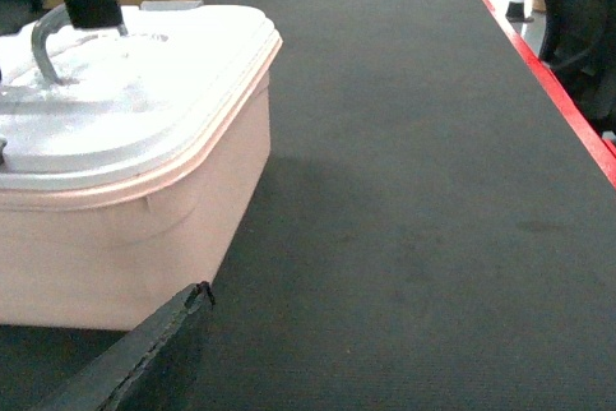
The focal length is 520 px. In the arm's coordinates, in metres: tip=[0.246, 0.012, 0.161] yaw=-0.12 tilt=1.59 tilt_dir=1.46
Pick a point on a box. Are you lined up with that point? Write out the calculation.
Box: at (119, 224)
Where the gripper would land if it went straight down: below the picture
Offset right in the picture ≈ -0.155 m
Offset up in the picture ≈ 0.165 m
Picture right, in the arm's axes = (cos(yaw), sin(yaw)) = (cos(-0.12), sin(-0.12)) = (0.993, -0.120)
Picture up, in the arm's axes = (-sin(yaw), cos(yaw)) = (0.120, 0.993)
Move = offset right × picture right + offset up × picture up = -0.155 × (0.993, -0.120) + 0.165 × (0.120, 0.993) = (-0.134, 0.182) m
Target = tip + move = (0.246, 0.012) + (-0.134, 0.182) = (0.112, 0.194) m
Length of the move = √((-0.134)² + 0.182²) = 0.226 m
Lined up (within 0.02 m)? 0.226 ≥ 0.02, so no
